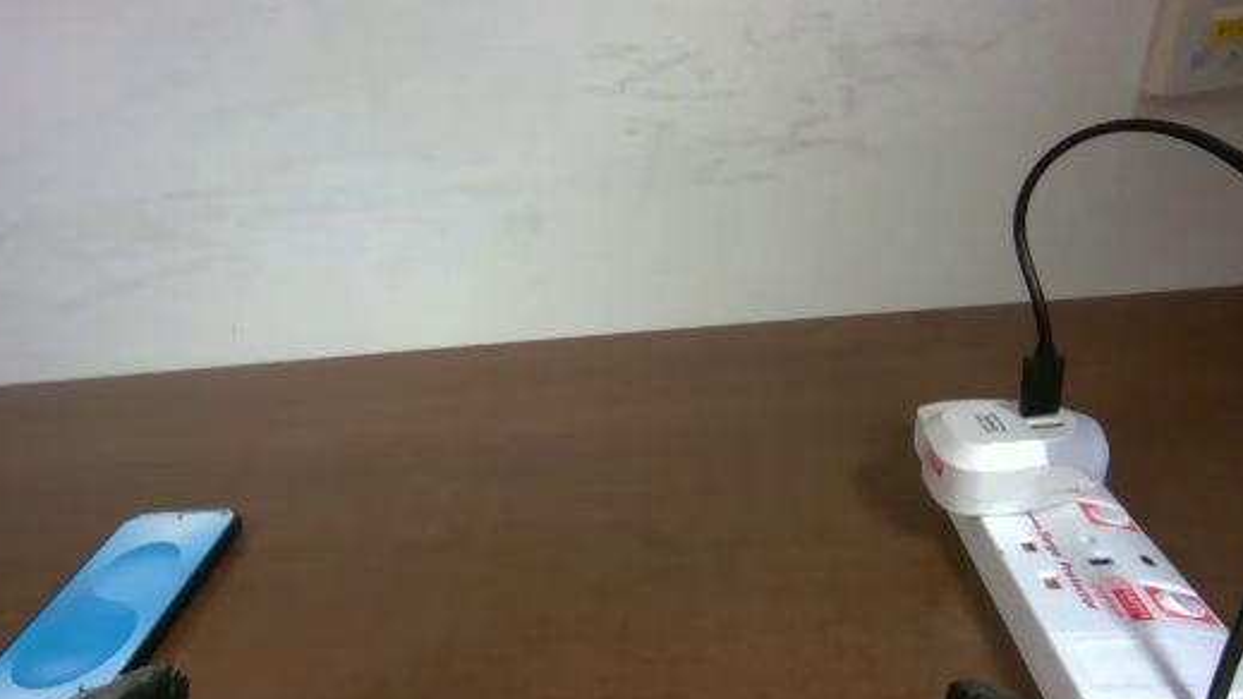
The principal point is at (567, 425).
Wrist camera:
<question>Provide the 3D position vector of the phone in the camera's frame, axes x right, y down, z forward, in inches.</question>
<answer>(-8.9, 3.9, 14.5)</answer>
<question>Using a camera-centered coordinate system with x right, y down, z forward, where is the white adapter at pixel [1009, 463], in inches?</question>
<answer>(7.3, 0.6, 12.8)</answer>
